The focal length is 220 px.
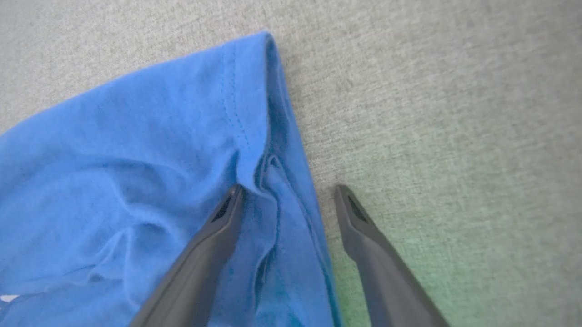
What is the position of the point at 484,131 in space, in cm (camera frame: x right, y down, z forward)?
(6.6, -1.6, 7.4)

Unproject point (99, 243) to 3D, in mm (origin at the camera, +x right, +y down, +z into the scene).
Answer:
(-98, 33, 111)

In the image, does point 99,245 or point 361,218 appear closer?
point 361,218

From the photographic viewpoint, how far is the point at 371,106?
0.084 metres

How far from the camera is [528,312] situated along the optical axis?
2.81 inches

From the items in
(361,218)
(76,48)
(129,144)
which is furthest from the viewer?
(76,48)

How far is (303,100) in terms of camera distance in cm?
9.0

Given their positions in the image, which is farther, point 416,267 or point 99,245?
point 99,245

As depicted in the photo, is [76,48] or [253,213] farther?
[76,48]

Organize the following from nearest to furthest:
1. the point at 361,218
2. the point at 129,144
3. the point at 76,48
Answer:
the point at 361,218 → the point at 129,144 → the point at 76,48

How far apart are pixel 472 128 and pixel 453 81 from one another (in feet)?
0.059

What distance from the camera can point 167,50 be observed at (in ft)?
0.346

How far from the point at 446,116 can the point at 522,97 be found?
25 mm

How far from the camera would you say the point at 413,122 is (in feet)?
0.262

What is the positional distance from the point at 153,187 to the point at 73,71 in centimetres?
9.0

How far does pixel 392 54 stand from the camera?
8.2 cm

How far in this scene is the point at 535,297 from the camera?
7.1 centimetres

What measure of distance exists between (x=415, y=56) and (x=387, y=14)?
0.065 ft

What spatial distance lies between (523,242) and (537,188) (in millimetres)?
19

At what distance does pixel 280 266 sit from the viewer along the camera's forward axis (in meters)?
0.093

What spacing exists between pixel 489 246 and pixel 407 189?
0.033m

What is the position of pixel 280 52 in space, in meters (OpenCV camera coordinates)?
(-0.005, -0.053, 0.092)

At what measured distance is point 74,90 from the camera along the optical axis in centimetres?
12.1
